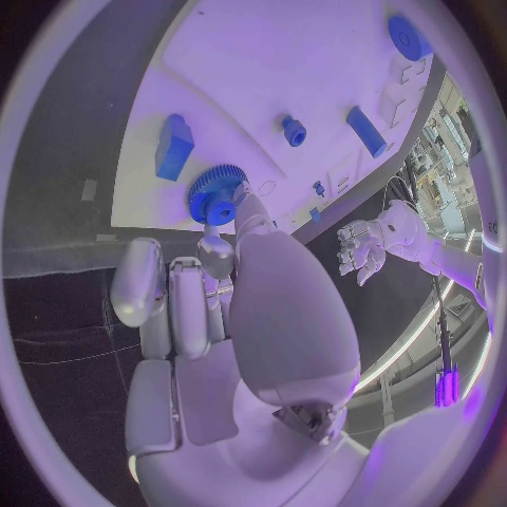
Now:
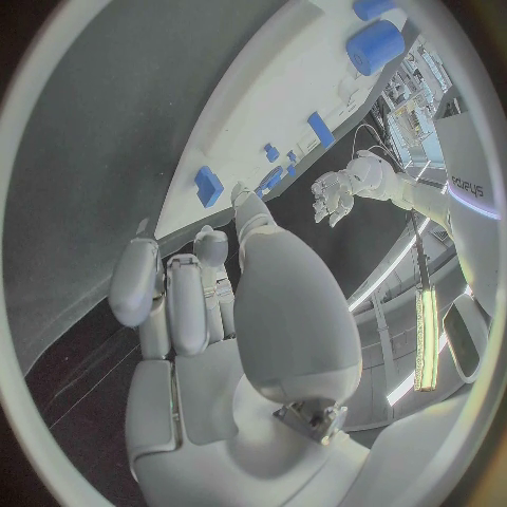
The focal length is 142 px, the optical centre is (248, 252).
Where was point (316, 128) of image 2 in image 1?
[358, 127]
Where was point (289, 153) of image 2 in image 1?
[317, 184]
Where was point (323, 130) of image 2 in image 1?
[369, 126]
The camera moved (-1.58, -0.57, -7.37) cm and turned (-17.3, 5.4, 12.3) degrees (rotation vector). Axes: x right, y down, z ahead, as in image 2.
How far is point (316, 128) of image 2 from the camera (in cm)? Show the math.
In image 1: (358, 127)
Lens distortion: too large to triangulate
Estimated depth ~ 12.5 cm
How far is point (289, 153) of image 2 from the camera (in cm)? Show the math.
In image 1: (317, 184)
Lens distortion: too large to triangulate
Estimated depth ~ 23.6 cm
